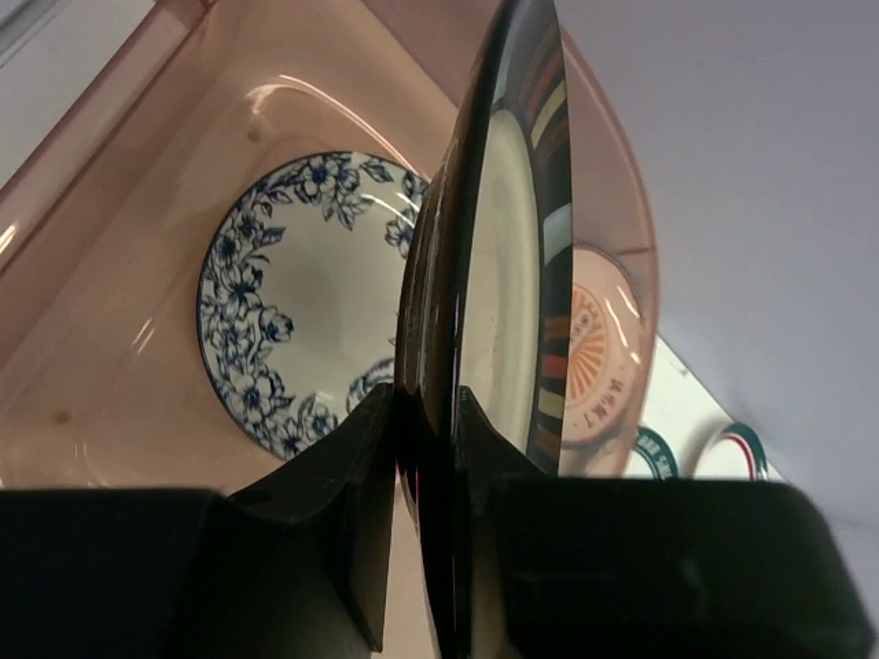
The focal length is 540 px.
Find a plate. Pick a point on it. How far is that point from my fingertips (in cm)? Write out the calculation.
Where the fingertips would meet: at (422, 396), depth ≈ 14.9 cm
Plate: at (304, 267), depth ≈ 35.9 cm
Forward = object depth − fingertip depth = 35.9 − 14.9 = 21.0 cm
Right of the fingertips ≈ -8.7 cm
Down from the fingertips ≈ -6.3 cm
Total distance = √(forward² + right² + down²) = √(21.0² + (-8.7)² + (-6.3)²) = 23.6 cm
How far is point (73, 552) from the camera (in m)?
0.032
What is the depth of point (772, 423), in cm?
68.3
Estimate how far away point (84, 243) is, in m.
0.300
